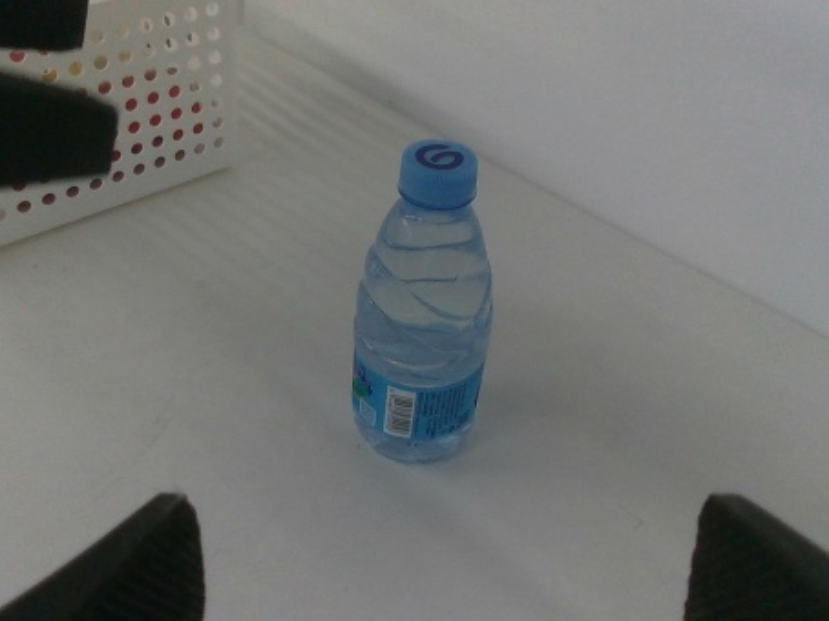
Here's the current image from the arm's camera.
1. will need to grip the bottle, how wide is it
2.4 inches
